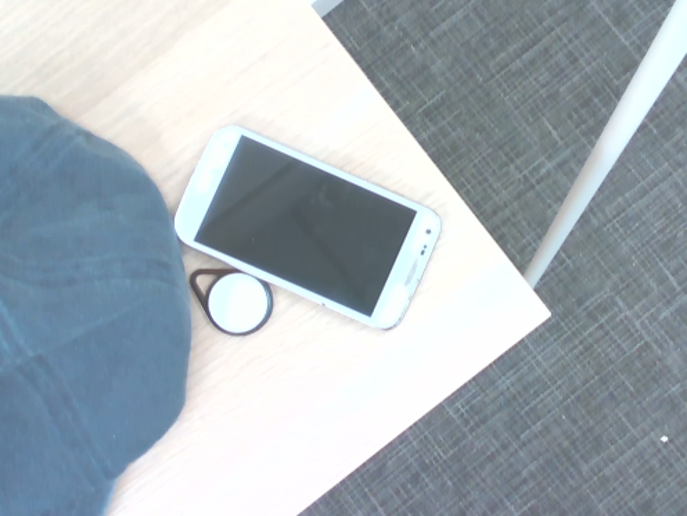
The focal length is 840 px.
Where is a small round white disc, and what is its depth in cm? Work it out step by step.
Location: (238, 298)
Edge pixels: (208, 303), (268, 303)
Size in pixels = 268 − 208 = 60 px
Physical size ≈ 3.0 cm
Distance = focal length × physical size / size in pixels = 840 × 3.0 / 60 = 42.0 cm
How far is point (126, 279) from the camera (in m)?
0.385
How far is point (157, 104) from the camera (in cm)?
45.1
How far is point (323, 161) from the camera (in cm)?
44.0
